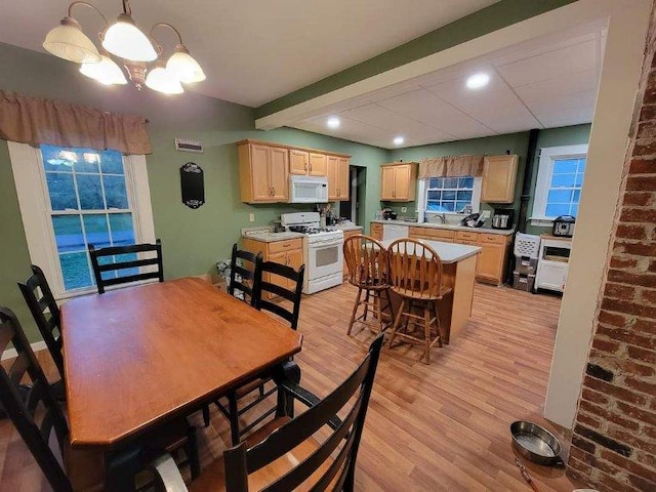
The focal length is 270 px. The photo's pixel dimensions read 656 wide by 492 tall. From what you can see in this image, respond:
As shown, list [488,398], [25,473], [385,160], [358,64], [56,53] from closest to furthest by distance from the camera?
1. [56,53]
2. [25,473]
3. [488,398]
4. [358,64]
5. [385,160]

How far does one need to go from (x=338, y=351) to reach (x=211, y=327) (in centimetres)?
147

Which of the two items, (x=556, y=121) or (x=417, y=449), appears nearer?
(x=417, y=449)

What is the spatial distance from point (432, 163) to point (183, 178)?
4518mm

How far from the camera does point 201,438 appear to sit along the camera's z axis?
1632mm

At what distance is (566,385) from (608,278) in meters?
0.90

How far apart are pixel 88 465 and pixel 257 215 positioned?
324 cm

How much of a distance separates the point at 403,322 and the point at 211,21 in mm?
3038

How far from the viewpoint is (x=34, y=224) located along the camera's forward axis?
7.77 feet

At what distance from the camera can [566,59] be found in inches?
85.0

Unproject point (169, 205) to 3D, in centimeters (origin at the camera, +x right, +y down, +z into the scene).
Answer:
(-183, -47, 312)

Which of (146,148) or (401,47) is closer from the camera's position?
(401,47)

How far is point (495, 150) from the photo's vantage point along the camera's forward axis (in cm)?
474

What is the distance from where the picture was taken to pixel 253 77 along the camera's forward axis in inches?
108

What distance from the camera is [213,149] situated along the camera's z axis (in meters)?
3.40

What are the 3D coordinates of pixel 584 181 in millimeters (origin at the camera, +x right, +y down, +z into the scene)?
(1436, -358, 1511)

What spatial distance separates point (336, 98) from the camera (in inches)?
104

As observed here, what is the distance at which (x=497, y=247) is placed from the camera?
4.35 m

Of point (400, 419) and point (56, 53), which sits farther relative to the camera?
point (400, 419)

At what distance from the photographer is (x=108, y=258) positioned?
3.44 m

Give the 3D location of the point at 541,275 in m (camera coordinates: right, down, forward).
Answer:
(3.16, 0.43, 4.00)

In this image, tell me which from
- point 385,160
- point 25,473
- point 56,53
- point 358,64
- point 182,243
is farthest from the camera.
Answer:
point 385,160

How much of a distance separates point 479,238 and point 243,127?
4.05 metres
